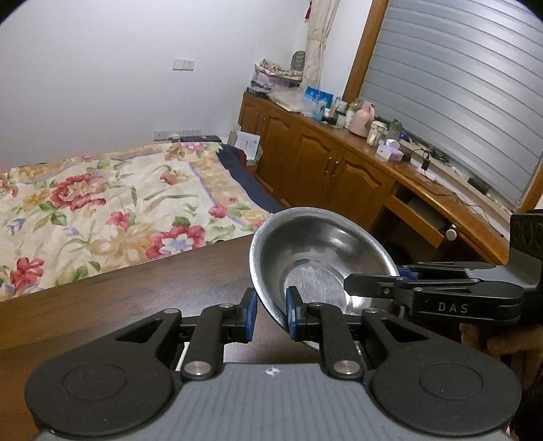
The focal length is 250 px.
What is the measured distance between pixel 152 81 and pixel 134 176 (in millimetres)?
1118

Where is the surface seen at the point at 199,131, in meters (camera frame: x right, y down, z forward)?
(-0.669, -0.918, 2.051)

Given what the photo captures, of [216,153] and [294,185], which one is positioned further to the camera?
[294,185]

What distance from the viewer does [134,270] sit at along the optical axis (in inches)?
12.30

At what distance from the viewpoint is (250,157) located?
202.3 cm

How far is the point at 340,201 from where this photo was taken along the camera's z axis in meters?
1.453

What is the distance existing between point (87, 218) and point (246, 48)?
1.913 m

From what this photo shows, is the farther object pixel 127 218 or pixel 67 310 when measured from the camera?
pixel 127 218

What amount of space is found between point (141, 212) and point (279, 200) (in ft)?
4.101

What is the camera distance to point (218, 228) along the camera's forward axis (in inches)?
34.01

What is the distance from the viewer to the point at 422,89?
4.114 ft

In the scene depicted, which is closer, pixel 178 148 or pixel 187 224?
pixel 187 224

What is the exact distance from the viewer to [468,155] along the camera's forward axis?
1.142 meters

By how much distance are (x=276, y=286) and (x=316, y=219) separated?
0.234ft

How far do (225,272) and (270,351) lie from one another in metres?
0.133

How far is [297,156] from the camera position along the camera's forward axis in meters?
1.672

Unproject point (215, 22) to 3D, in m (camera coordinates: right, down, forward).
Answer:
(-0.468, -1.692, 1.436)

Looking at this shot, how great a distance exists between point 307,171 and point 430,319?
1.557 m

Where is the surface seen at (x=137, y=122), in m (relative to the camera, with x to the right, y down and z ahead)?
(-1.096, -0.891, 1.660)

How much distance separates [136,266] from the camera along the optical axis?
318 mm

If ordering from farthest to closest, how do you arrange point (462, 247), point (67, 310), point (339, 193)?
1. point (339, 193)
2. point (462, 247)
3. point (67, 310)

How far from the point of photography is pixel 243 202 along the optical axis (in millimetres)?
1026

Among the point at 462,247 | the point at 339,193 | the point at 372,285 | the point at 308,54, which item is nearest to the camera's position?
the point at 372,285
